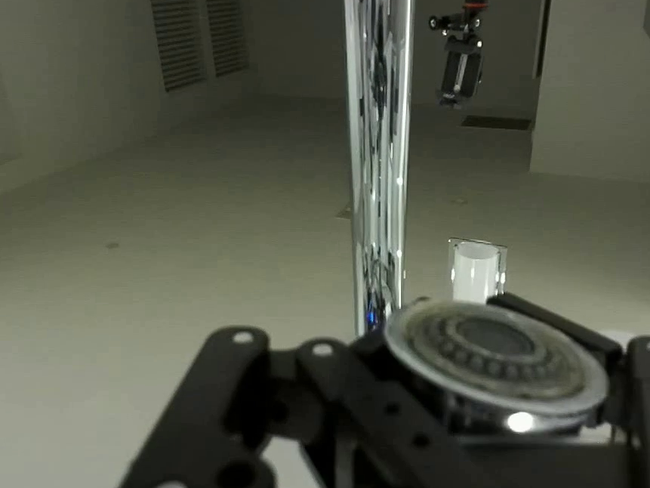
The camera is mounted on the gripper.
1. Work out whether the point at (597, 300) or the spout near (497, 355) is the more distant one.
point at (597, 300)
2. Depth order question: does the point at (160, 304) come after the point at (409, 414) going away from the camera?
yes
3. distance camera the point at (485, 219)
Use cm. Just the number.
412.4
